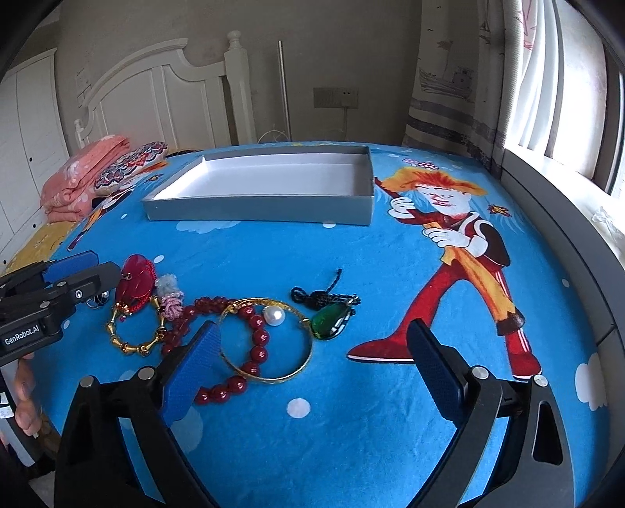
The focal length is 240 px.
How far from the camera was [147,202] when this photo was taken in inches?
10.05

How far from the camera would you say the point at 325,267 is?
19.5cm

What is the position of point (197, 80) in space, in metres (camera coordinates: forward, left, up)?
(0.747, 0.507, 0.777)

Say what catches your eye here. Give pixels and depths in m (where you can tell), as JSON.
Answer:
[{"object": "pearl", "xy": [274, 315], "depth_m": 0.153}, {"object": "red bead bracelet", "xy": [250, 344]}, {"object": "pink folded blanket", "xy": [84, 176]}]

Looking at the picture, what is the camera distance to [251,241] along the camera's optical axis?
8.98 inches

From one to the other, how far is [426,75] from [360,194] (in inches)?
20.91

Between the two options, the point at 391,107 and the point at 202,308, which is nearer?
the point at 202,308

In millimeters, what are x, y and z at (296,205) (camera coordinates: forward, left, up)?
(229, 17, 51)

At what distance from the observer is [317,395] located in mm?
122

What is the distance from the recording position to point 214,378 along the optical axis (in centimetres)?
12.9

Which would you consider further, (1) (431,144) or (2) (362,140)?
(2) (362,140)

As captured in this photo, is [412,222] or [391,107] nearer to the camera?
[412,222]

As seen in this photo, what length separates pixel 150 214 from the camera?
0.269 meters

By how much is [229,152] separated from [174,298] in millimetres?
305

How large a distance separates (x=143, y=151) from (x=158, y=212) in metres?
0.756

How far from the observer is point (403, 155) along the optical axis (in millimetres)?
392

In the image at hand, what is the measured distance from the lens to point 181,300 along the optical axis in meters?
0.169

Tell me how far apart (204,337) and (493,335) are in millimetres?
185
